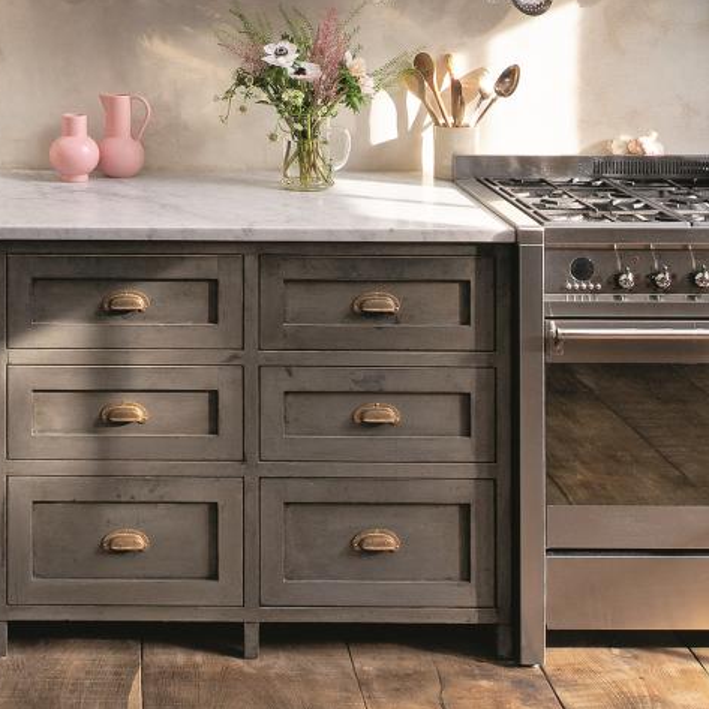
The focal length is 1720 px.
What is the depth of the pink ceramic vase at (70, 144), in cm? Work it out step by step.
Edges: (74, 113), (74, 183)
Real size ~ 16.4 cm
Size in pixels = 183 - 113 = 70 px
Distance from the camera = focal length * real size / size in pixels = 1720 * 16.4 / 70 = 403.0 cm
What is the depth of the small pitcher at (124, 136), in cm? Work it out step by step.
Edges: (125, 93), (123, 178)
Real size ~ 20.2 cm
Size in pixels = sqrt((125 - 123)**2 + (178 - 93)**2) = 85 px
Distance from the camera = focal length * real size / size in pixels = 1720 * 20.2 / 85 = 408.8 cm
